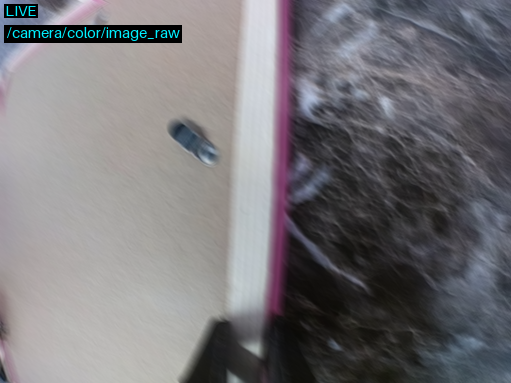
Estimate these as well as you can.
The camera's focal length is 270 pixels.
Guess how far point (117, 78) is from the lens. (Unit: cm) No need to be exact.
around 14 centimetres
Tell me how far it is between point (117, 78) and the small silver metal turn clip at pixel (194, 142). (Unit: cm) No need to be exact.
around 7 centimetres
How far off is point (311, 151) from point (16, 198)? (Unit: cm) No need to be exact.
around 24 centimetres
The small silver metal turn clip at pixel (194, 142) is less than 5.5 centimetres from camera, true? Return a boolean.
false
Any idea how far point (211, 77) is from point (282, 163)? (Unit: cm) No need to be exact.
around 5 centimetres
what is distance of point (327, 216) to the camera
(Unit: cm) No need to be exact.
around 10 centimetres
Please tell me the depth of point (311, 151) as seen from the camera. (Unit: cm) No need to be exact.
around 10 centimetres
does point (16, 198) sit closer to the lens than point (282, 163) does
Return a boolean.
false
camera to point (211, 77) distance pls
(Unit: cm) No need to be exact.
around 11 centimetres
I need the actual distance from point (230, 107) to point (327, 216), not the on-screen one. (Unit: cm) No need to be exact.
around 6 centimetres
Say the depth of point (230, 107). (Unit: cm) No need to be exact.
around 11 centimetres
